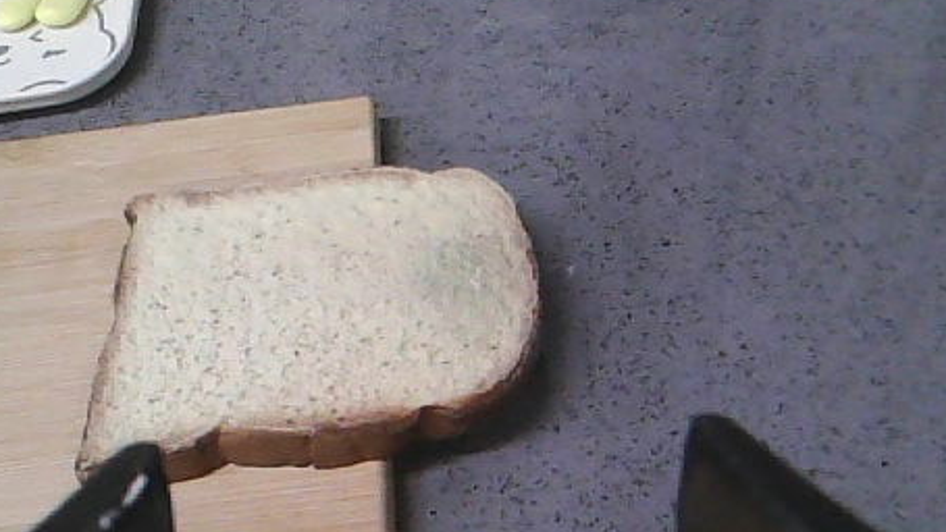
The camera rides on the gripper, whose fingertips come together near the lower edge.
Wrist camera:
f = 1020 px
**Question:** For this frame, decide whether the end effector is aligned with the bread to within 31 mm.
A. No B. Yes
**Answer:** A. No

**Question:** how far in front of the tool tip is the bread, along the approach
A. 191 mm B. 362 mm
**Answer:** A. 191 mm

